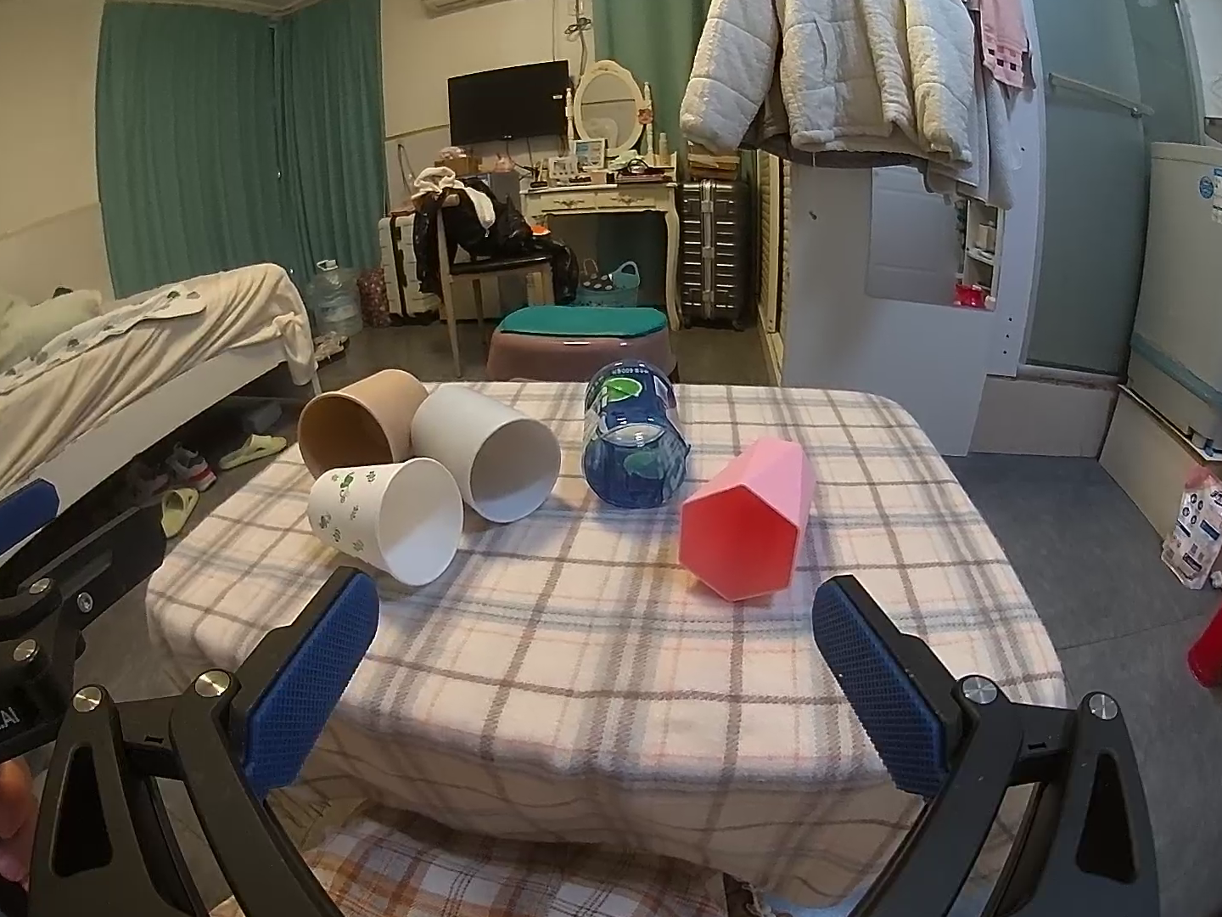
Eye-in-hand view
Measured end to end, the plain white cup at x=501, y=455 is approximately 11.3 cm.
Of the brown paper cup at x=355, y=424 and the pink hexagonal cup at x=742, y=528, the one nearer the lens is the pink hexagonal cup.
From the image, the width of the plain white cup at x=501, y=455 is estimated at 5.9 cm.
In camera coordinates, the plain white cup at x=501, y=455 has a depth of 34.2 cm.
The actual distance between the brown paper cup at x=355, y=424 and the pink hexagonal cup at x=742, y=528 is close to 31.9 cm.
